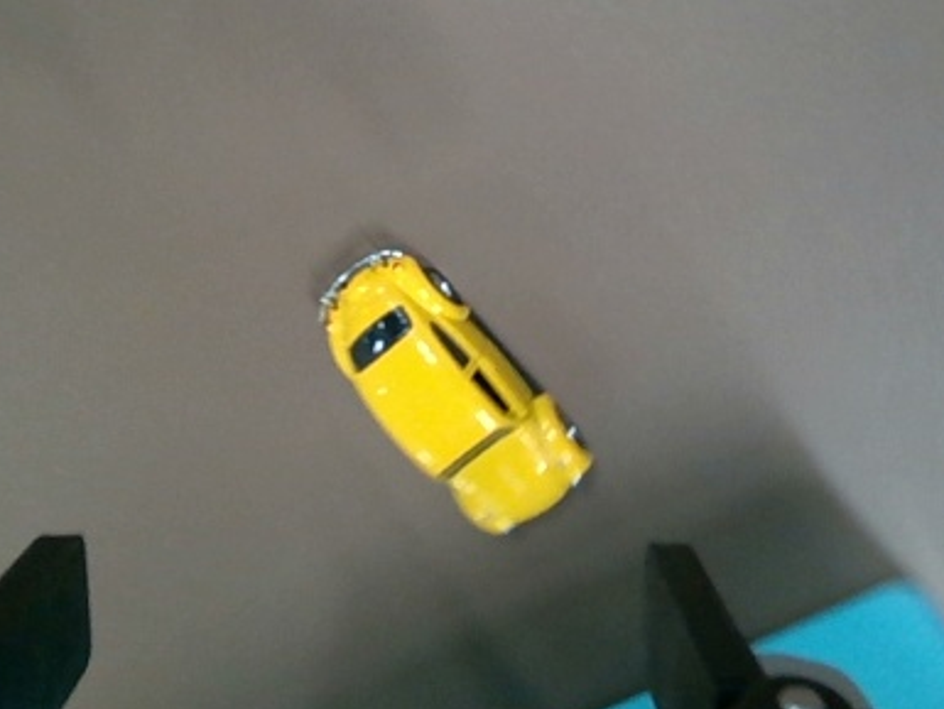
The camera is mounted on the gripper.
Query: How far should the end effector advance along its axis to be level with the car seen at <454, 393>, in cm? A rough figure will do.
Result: Approx. 15 cm
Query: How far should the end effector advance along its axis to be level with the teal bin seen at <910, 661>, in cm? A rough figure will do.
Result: Approx. 15 cm
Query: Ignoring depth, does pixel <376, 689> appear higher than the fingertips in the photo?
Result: No
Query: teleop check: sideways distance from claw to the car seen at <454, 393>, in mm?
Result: 18 mm to the right
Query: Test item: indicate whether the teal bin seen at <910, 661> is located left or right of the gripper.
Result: Right
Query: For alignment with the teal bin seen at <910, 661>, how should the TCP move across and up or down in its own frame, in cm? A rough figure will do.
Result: 18 cm to the right; 11 cm down
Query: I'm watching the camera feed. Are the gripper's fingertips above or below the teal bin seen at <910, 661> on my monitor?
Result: Above
